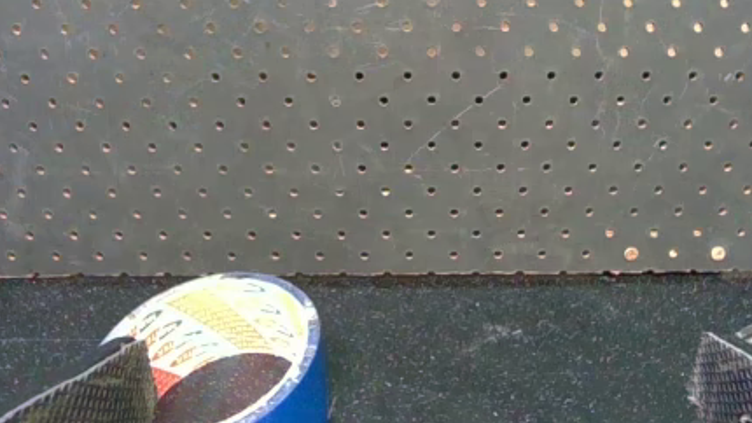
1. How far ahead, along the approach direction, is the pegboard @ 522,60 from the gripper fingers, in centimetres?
Roughly 22.0 cm ahead of the tips.
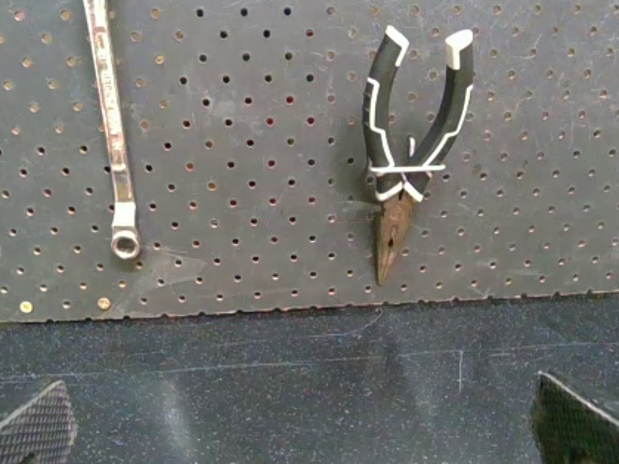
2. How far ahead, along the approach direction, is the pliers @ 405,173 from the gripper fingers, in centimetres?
Roughly 19.9 cm ahead of the tips.
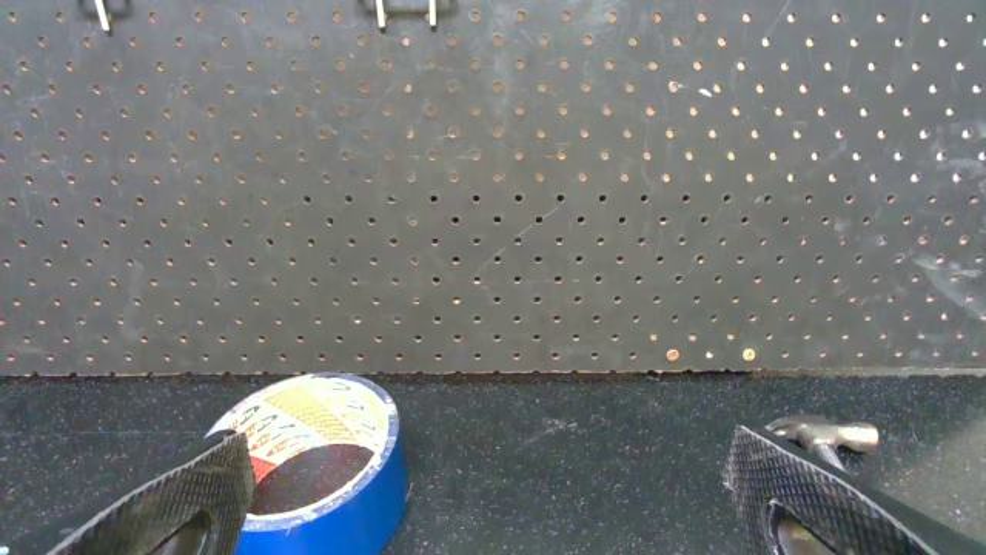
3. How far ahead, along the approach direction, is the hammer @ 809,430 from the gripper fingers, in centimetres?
Roughly 13.4 cm ahead of the tips.
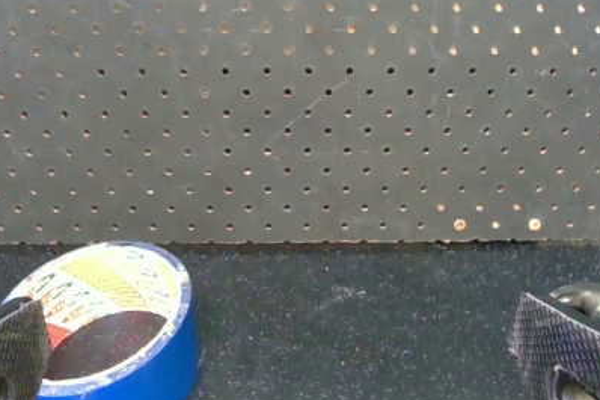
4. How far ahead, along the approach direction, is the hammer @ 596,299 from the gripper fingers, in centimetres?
Roughly 13.3 cm ahead of the tips.
